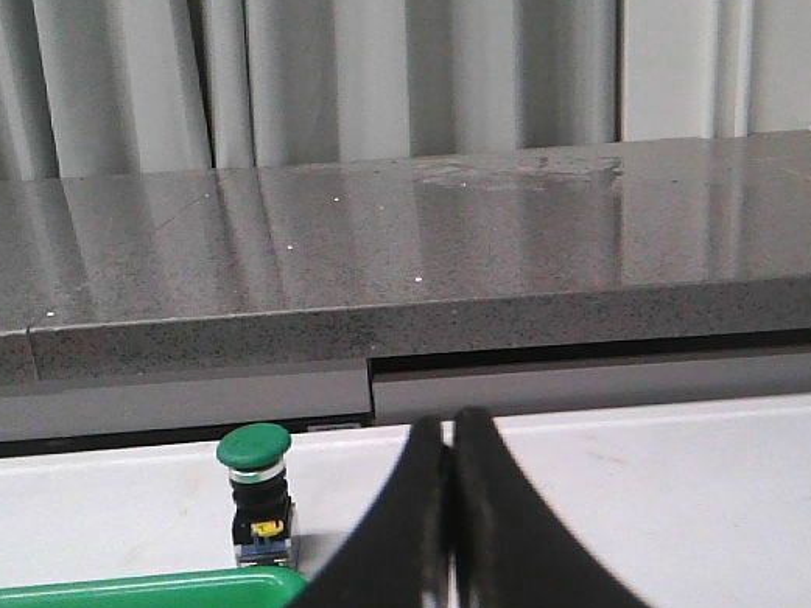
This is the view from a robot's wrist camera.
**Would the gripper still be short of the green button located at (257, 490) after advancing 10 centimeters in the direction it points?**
Yes

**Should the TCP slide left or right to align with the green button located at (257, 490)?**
Left

